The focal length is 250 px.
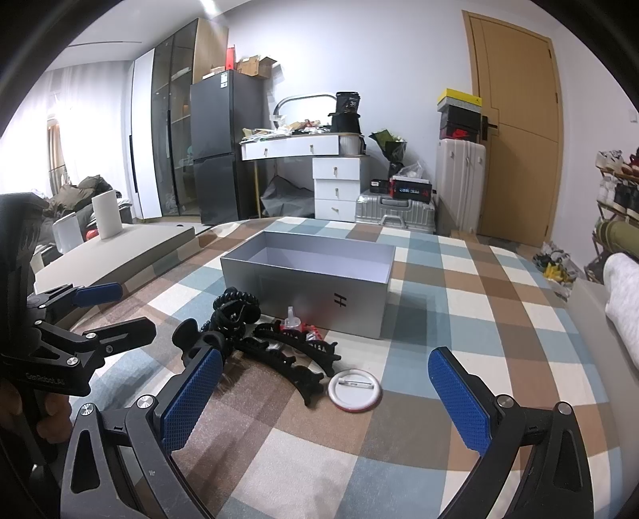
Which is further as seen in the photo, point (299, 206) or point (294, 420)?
point (299, 206)

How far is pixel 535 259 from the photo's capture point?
1.247m

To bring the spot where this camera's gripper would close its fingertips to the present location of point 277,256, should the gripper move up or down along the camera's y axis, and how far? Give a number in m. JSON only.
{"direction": "up", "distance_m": 0.065}

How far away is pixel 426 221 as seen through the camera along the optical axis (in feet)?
4.249

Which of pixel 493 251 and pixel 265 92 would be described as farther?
pixel 265 92

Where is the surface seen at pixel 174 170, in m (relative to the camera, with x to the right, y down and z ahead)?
(-1.593, -1.116, 2.042)

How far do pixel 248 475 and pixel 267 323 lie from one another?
5.59 inches

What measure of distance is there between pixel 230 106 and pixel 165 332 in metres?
1.977

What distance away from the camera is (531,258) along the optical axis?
55.48 inches

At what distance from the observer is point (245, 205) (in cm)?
198.2

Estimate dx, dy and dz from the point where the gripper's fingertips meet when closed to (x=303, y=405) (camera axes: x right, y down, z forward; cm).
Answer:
(-1.9, 6.2, 4.2)

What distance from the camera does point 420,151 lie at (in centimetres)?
165.0

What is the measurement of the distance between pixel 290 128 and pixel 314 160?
13.49 inches

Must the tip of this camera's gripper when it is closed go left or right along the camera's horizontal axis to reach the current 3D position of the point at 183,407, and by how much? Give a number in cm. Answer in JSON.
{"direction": "left", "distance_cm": 5.1}

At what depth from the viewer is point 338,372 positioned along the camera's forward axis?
196mm

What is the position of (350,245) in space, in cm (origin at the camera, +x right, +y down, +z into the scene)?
(2.8, -3.8, 29.5)

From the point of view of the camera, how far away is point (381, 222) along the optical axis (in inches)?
54.64

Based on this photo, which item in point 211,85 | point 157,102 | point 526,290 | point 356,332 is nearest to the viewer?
point 356,332

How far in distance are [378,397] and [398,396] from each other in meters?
0.018

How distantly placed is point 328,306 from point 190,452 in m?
0.177

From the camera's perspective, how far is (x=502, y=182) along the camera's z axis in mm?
1533

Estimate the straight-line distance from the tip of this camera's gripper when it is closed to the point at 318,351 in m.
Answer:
0.076

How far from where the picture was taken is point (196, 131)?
166.0 cm

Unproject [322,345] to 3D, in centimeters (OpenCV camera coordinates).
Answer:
(-0.3, 5.7, 20.2)

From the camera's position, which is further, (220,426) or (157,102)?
(157,102)

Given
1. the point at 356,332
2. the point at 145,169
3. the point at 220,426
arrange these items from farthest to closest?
the point at 145,169
the point at 356,332
the point at 220,426

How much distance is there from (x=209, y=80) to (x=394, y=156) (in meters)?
1.681
